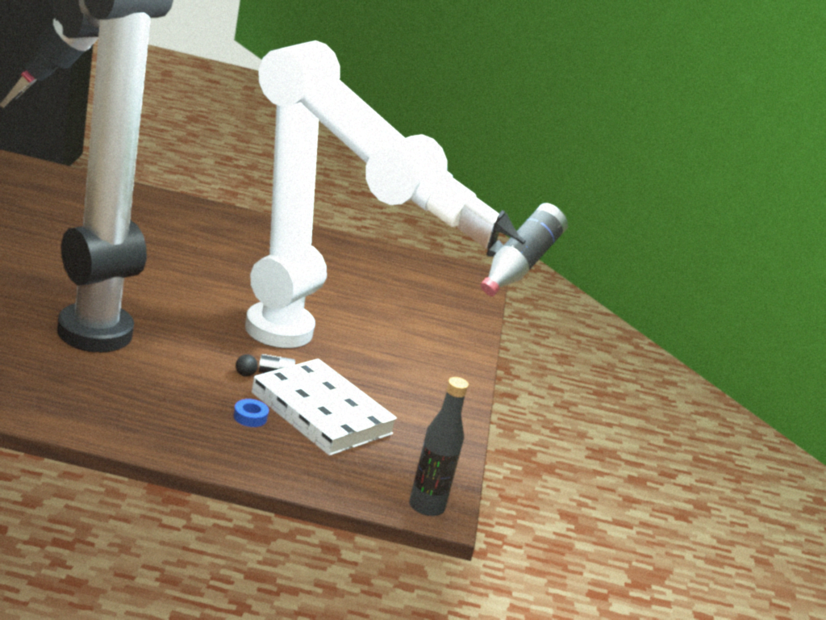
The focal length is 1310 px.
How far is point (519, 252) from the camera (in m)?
2.162
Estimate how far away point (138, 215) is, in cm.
285.1
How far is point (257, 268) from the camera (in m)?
2.425
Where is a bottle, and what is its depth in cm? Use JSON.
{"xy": [440, 454], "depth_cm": 203.2}
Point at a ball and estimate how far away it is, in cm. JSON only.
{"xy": [246, 365], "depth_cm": 232.2}
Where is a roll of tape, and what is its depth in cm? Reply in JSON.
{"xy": [252, 417], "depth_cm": 219.8}
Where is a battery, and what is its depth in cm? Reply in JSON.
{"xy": [273, 363], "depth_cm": 235.2}
